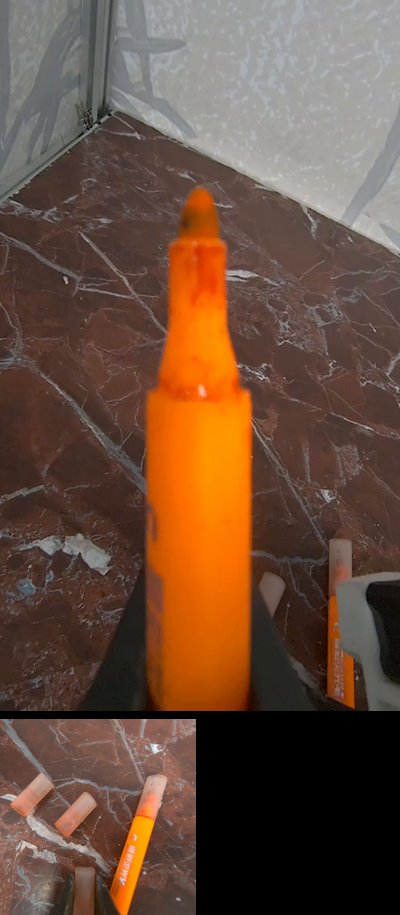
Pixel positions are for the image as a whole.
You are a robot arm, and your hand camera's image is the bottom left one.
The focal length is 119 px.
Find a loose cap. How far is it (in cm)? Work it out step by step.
Location: (31, 794)
Edges: (16, 811), (48, 778)
Apparent span = √((48 − 16)² + (811 − 778)²) = 46 px
Actual span ≈ 3.6 cm
Depth = focal length × actual span ÷ apparent span = 119 × 3.6 ÷ 46 = 9.3 cm
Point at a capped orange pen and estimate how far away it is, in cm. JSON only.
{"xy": [137, 850], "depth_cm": 8.8}
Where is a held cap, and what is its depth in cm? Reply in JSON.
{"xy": [84, 881], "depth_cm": 9.0}
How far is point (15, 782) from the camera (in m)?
0.114
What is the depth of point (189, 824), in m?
0.103
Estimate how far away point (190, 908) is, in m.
0.093
